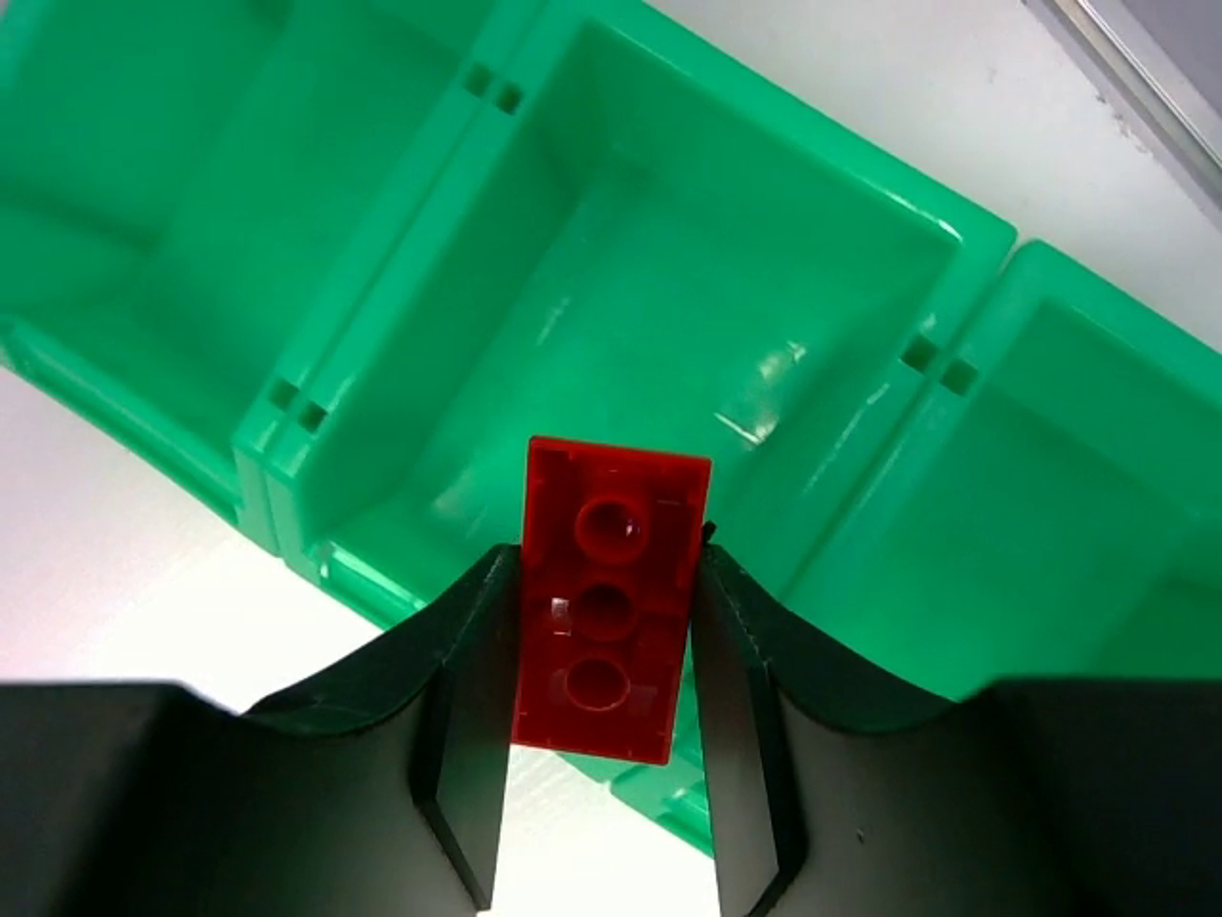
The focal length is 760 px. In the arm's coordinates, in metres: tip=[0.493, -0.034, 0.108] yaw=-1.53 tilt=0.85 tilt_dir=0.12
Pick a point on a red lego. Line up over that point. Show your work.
Red lego: at (602, 597)
Spot straight below the gripper: (604, 560)
Gap right in the image ≈ 0.001 m
Gap up in the image ≈ -0.005 m
Image right, in the arm's axes = (cos(yaw), sin(yaw)) = (cos(-1.53), sin(-1.53)) = (0.041, -0.999)
Image up, in the arm's axes = (-sin(yaw), cos(yaw)) = (0.999, 0.041)
Move = gap right × image right + gap up × image up = 0.001 × (0.041, -0.999) + (-0.005) × (0.999, 0.041) = (-0.005, -0.001) m
Goal = tip + move = (0.493, -0.034) + (-0.005, -0.001) = (0.488, -0.035) m
Distance to move = √((-0.005)² + (-0.001)²) = 0.005 m
Lined up already (within 0.02 m)? 0.005 < 0.02, so yes
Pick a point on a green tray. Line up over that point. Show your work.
Green tray: at (631, 325)
Spot straight below the gripper: (604, 560)
Gap right in the image ≈ -0.001 m
Gap up in the image ≈ 0.062 m
Image right, in the arm's axes = (cos(yaw), sin(yaw)) = (cos(-1.53), sin(-1.53)) = (0.041, -0.999)
Image up, in the arm's axes = (-sin(yaw), cos(yaw)) = (0.999, 0.041)
Move = gap right × image right + gap up × image up = -0.001 × (0.041, -0.999) + 0.062 × (0.999, 0.041) = (0.062, 0.004) m
Goal = tip + move = (0.493, -0.034) + (0.062, 0.004) = (0.555, -0.030) m
Distance to move = √(0.062² + 0.004²) = 0.062 m
Lined up already (within 0.02 m)? 0.062 ≥ 0.02, so no
